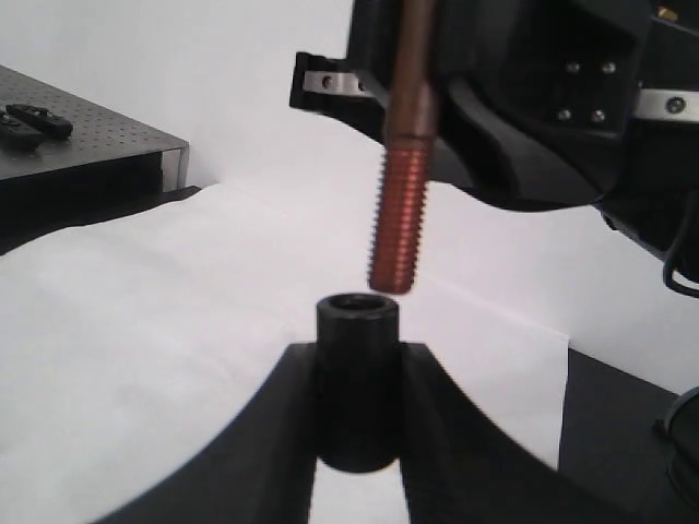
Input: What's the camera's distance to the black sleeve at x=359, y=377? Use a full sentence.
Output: The black sleeve at x=359, y=377 lies at roughly 4.0in from the camera.
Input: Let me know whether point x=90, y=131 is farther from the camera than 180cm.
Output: no
